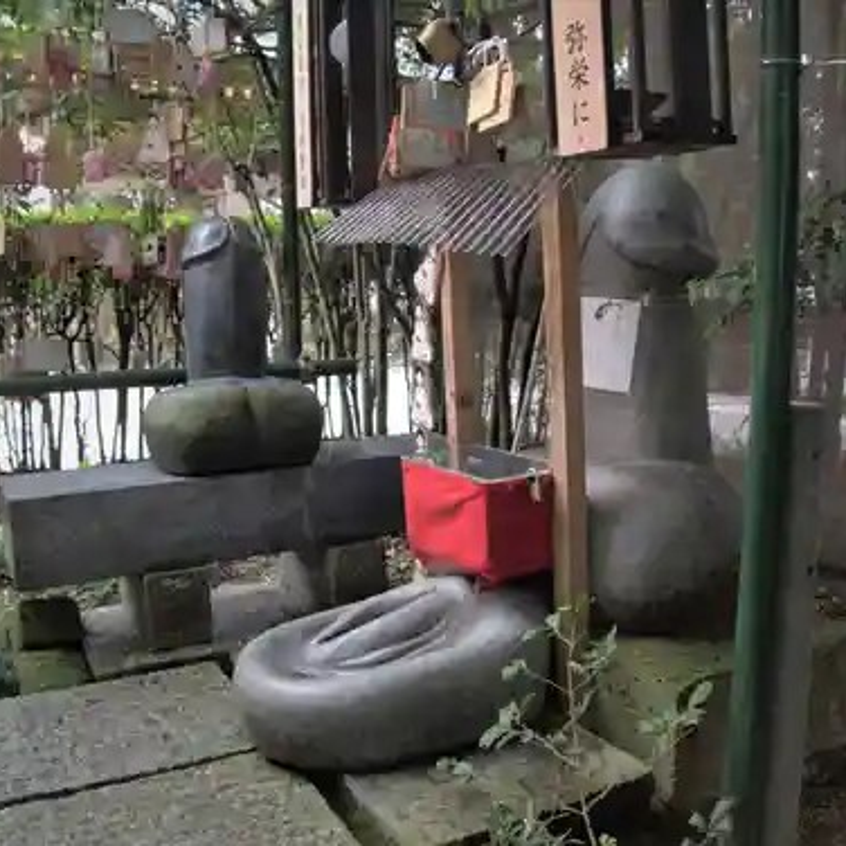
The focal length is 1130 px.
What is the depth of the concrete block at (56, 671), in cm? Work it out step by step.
Edges: (14, 674), (87, 661)
Real size ≈ 23.8 cm
Apparent size = √((87 - 14)² + (674 - 661)²) = 74 px
Depth = focal length × real size / apparent size = 1130 × 23.8 / 74 = 363.4 cm
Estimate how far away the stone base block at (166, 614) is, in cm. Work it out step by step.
Edges: (122, 603), (211, 603)
Real size ≈ 29.0 cm
Apparent size = 211 - 122 = 89 px
Depth = focal length × real size / apparent size = 1130 × 29.0 / 89 = 368.2 cm
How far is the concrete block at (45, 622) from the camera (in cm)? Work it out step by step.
Edges: (8, 629), (84, 629)
Real size ≈ 25.7 cm
Apparent size = 84 - 8 = 76 px
Depth = focal length × real size / apparent size = 1130 × 25.7 / 76 = 382.1 cm
